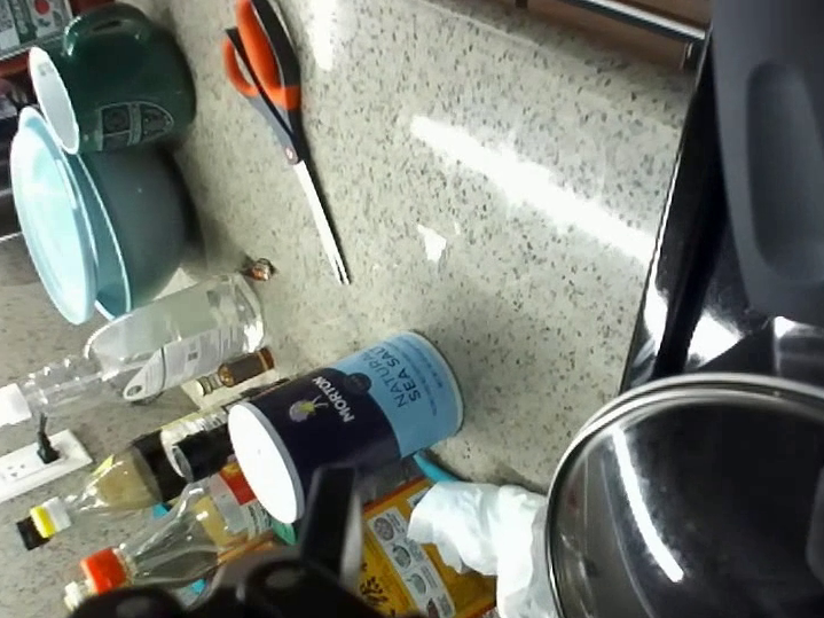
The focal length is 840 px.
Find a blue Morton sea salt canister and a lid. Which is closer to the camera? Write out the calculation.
Blue Morton sea salt canister: pixel (369, 408), depth ≈ 54.4 cm
Lid: pixel (44, 167), depth ≈ 74.1 cm
Depths: 54.4 < 74.1
Answer: blue Morton sea salt canister
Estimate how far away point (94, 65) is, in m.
0.647
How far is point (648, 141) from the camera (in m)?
0.367
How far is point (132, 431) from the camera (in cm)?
98.9
